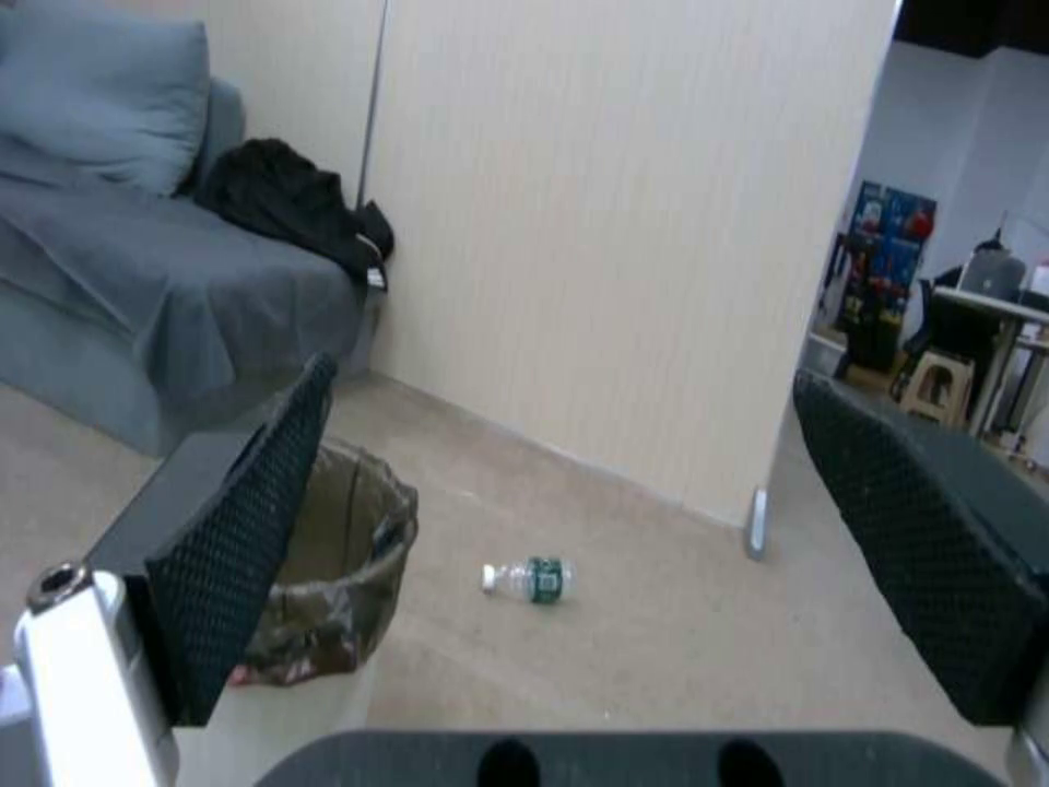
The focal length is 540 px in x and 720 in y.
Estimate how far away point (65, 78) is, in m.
1.46
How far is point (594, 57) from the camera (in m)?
1.44
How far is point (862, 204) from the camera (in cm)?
687.9
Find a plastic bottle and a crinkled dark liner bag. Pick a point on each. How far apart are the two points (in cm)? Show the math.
Plastic bottle: at (541, 580), depth ≈ 97.1 cm
Crinkled dark liner bag: at (326, 619), depth ≈ 43.5 cm
Offset across the image ≈ 21.9 cm
Depth offset = 97.1 − 43.5 = 53.6 cm
Total distance = √(offset across the image² + depth offset²) = √(21.9² + 53.6²) = 57.9 cm
